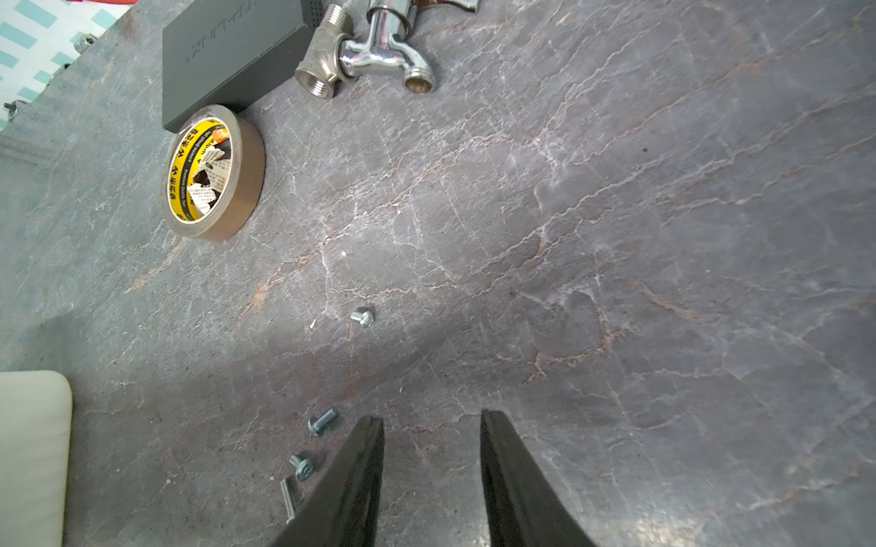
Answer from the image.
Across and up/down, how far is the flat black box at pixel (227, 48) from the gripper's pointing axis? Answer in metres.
0.16 metres left, then 0.12 metres up.
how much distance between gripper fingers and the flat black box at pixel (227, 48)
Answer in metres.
0.30 metres.
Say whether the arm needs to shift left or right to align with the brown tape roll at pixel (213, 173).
Left.
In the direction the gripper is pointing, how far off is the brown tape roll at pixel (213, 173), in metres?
0.17 metres.
